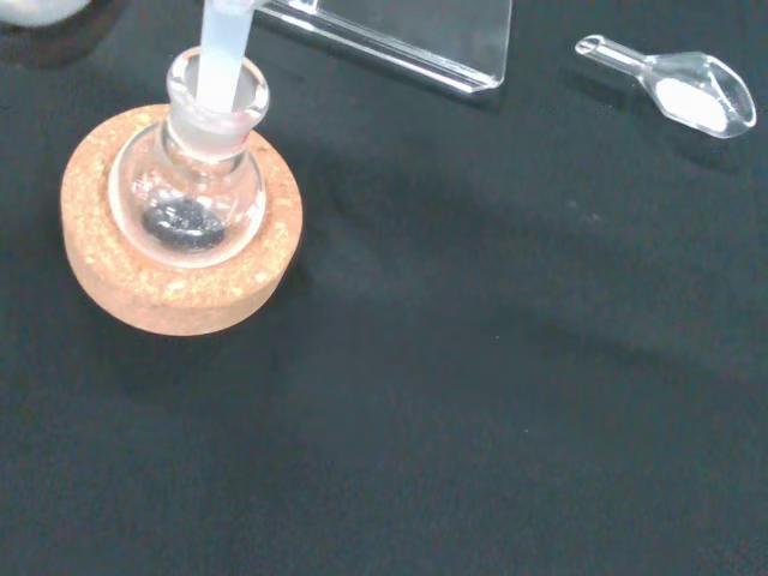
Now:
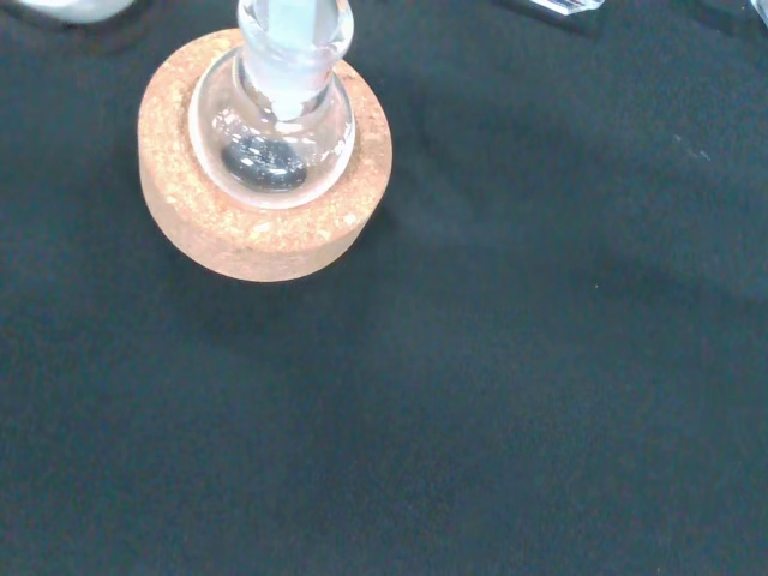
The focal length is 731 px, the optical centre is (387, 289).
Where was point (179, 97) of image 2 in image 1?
[101, 167]
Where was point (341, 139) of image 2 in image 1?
[254, 204]
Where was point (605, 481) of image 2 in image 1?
[503, 519]
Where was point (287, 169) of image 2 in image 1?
[202, 231]
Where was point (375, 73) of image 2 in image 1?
[292, 144]
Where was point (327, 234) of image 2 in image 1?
[238, 291]
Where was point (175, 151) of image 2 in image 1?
[95, 216]
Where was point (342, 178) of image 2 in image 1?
[254, 239]
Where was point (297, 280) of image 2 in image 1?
[213, 333]
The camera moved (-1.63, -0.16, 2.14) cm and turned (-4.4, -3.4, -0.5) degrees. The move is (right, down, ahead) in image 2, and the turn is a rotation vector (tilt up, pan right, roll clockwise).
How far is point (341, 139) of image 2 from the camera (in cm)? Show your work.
Same point in image 1: (254, 204)
Lens distortion: small
Corrected for the turn = (254, 204) rotated by (4.4, 3.4, 0.5) degrees = (298, 147)
Disparity in x = 298 - 341 = -43 px
Pixels from centre = 298 - 387 = -89 px
Depth = (focal length × move right - pixels from centre × move ahead) / disparity = (731 × (-1.63) - (-89) × 2.14) / (-43) = (-1191.53 - (-190.46)) / (-43) = -1001.07 / (-43) = 23.3 cm
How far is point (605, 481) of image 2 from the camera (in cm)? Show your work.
Same point in image 1: (503, 519)
Lens distortion: small
Corrected for the turn = (503, 519) rotated by (4.4, 3.4, 0.5) degrees = (543, 462)
Disparity in x = 543 - 605 = -62 px
Pixels from centre = 543 - 387 = 156 px
Depth = (focal length × move right - pixels from centre × move ahead) / disparity = (731 × (-1.63) - 156 × 2.14) / (-62) = (-1191.53 - 333.84) / (-62) = -1525.37 / (-62) = 24.6 cm
